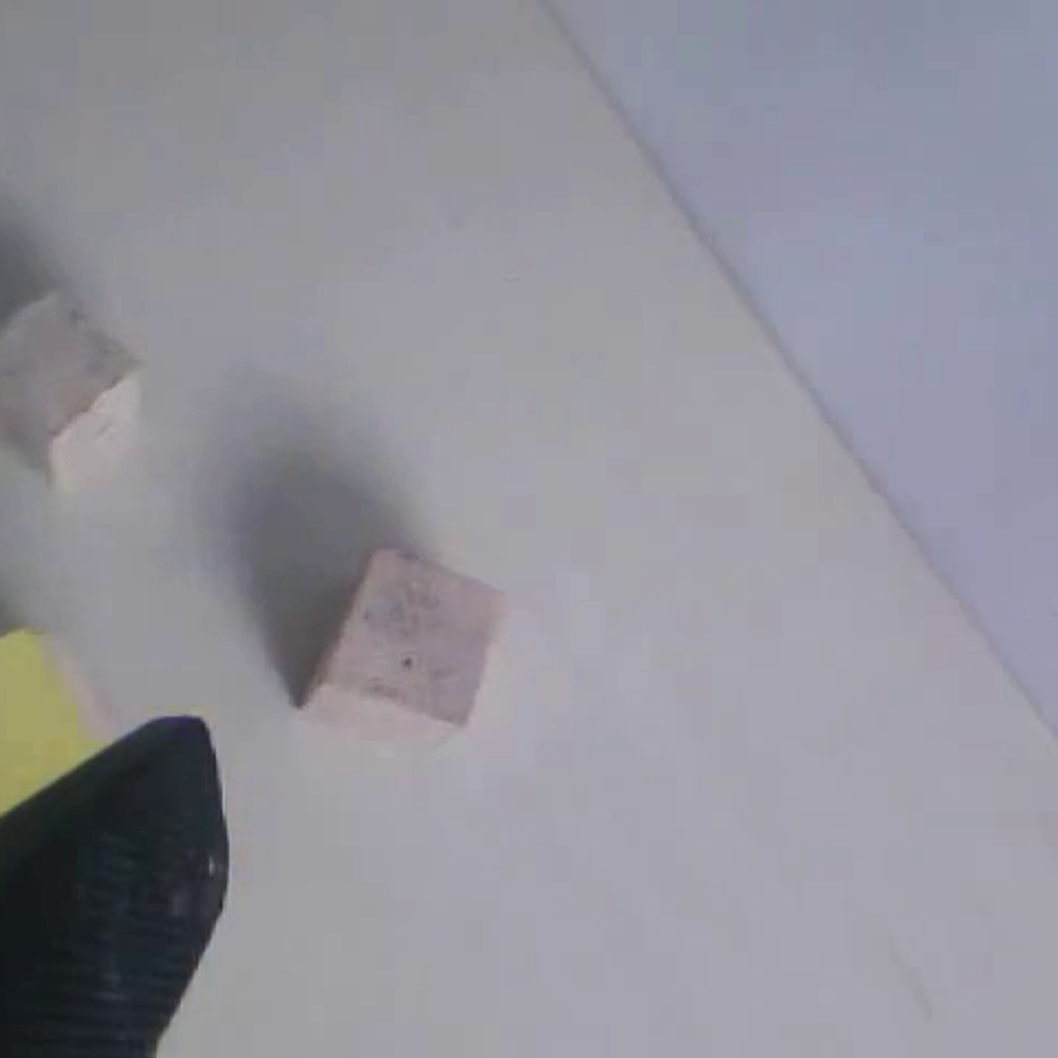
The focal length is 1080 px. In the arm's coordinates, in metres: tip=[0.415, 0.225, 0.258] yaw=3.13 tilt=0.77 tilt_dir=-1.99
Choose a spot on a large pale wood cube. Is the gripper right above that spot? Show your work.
Large pale wood cube: pixel (404, 666)
Spot straight below the gripper: (315, 847)
Error right in the image ≈ 0.016 m
Error up in the image ≈ 0.056 m
Image right, in the arm's axes = (cos(yaw), sin(yaw)) = (cos(3.13), sin(3.13)) = (-1.000, 0.012)
Image up, in the arm's axes = (-sin(yaw), cos(yaw)) = (-0.012, -1.000)
Move = error right × image right + error up × image up = 0.016 × (-1.000, 0.012) + 0.056 × (-0.012, -1.000) = (-0.017, -0.056) m
New position = tip + move = (0.415, 0.225) + (-0.017, -0.056) = (0.398, 0.169) m
Length of the move = √((-0.017)² + (-0.056)²) = 0.059 m
Lined up (within 0.02 m)? 0.059 ≥ 0.02, so no
